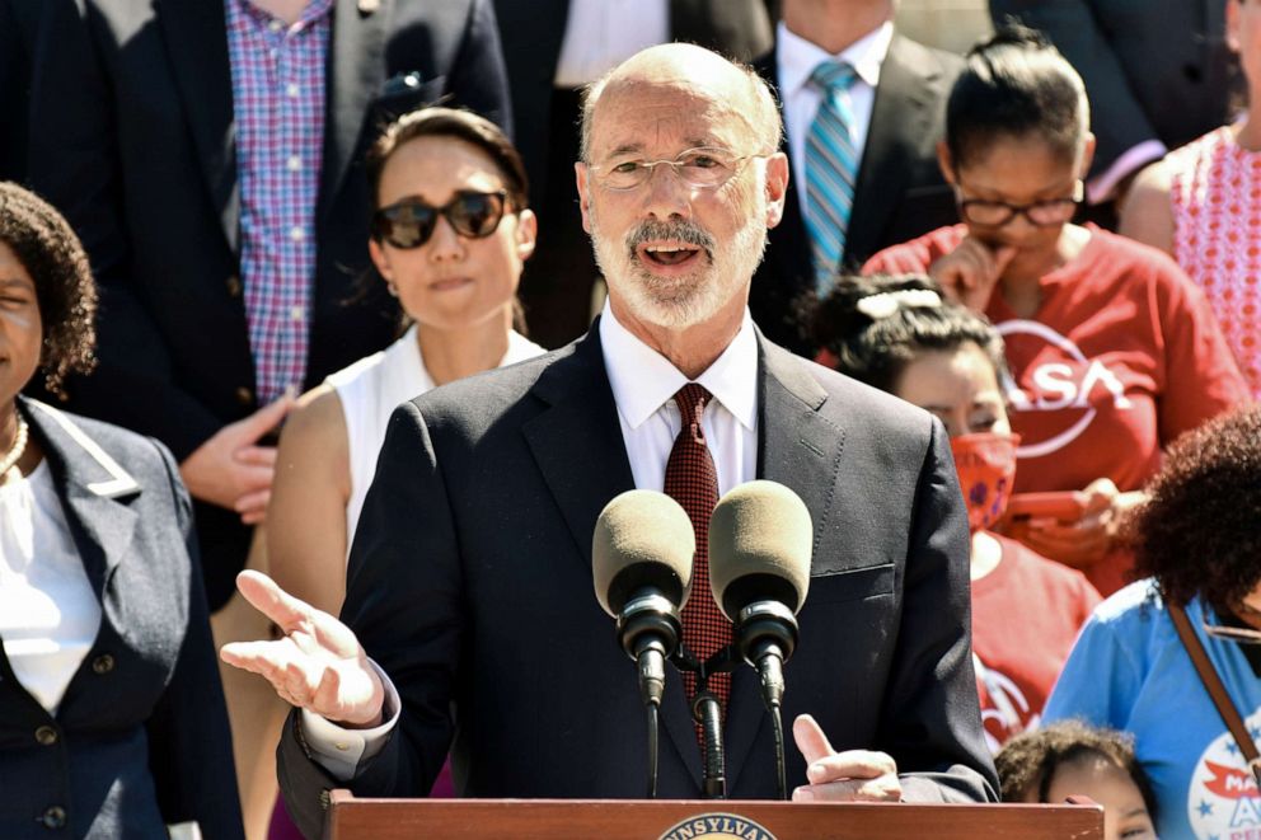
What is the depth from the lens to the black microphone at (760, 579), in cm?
478.9
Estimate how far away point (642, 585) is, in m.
4.738
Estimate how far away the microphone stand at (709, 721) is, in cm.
467.6
